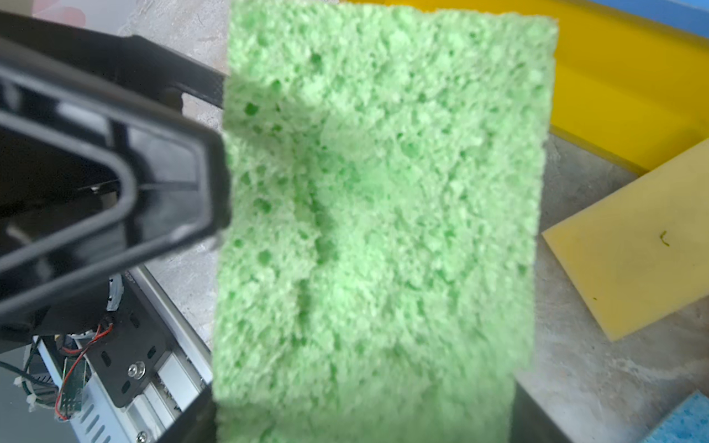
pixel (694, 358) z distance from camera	22.5cm
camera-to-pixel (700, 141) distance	21.6cm
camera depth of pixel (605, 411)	23.4cm
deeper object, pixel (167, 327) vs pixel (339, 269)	pixel (167, 327)
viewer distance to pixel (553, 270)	25.7cm
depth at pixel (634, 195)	22.5cm
